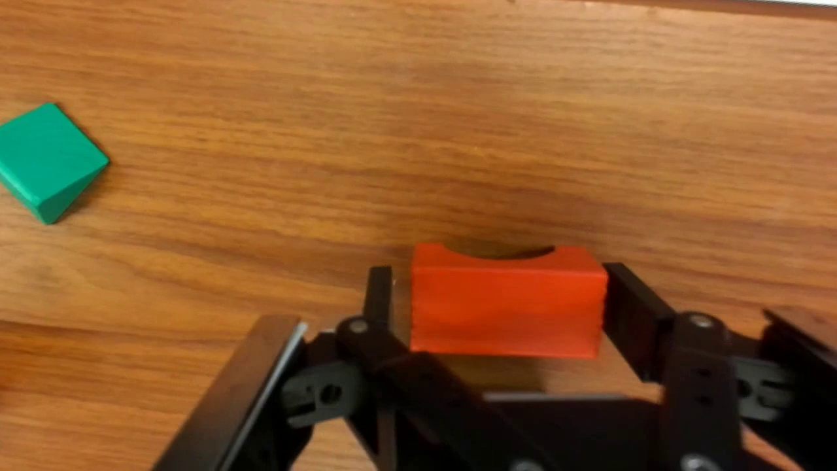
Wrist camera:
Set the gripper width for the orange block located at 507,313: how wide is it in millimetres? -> 31
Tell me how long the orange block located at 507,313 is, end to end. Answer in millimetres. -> 60
